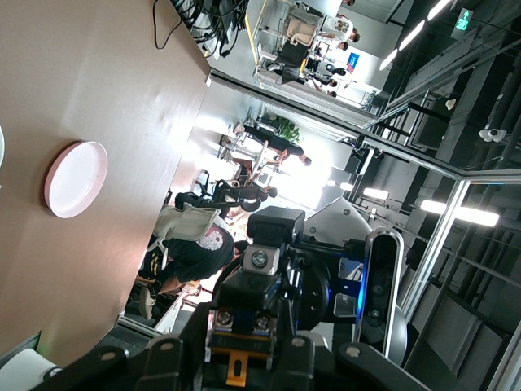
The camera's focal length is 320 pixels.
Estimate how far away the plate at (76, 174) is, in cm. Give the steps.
True size ≈ 18.6 cm
Edge pixels: (57, 216), (94, 141)
Size in pixels = √((94 - 57)² + (216 - 141)²) = 84 px
Distance = focal length × true size / size in pixels = 320 × 18.6 / 84 = 70.9 cm
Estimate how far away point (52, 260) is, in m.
0.77
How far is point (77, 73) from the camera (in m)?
0.61
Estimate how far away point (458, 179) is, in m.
1.30
